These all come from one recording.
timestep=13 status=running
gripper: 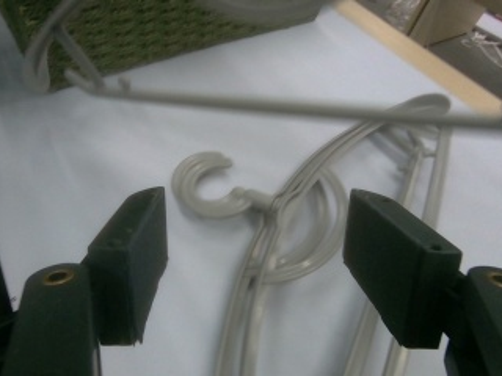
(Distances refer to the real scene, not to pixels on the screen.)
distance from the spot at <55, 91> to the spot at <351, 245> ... 13.6 inches.
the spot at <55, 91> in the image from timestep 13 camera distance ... 13.1 inches.
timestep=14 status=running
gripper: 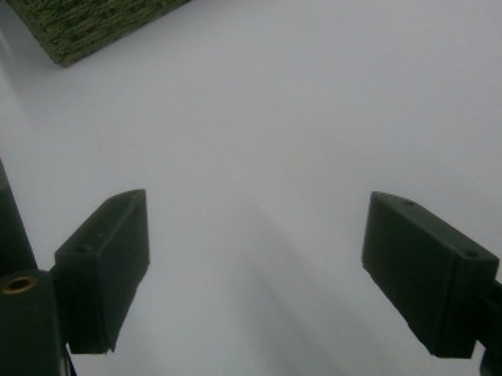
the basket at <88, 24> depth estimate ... 11.6 inches.
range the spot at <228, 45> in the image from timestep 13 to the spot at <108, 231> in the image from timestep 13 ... 15.8 inches.
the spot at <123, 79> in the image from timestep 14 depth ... 11.1 inches.
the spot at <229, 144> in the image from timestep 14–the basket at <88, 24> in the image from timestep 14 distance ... 7.5 inches.
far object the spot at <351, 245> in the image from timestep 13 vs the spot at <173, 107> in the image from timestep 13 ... The spot at <173, 107> in the image from timestep 13.
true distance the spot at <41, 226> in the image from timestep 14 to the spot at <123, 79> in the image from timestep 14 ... 5.6 inches.
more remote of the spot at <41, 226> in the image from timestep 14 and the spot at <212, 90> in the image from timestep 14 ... The spot at <212, 90> in the image from timestep 14.
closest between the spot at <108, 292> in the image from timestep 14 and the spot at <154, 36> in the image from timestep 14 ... The spot at <108, 292> in the image from timestep 14.
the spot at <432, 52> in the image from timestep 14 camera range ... 10.2 inches.
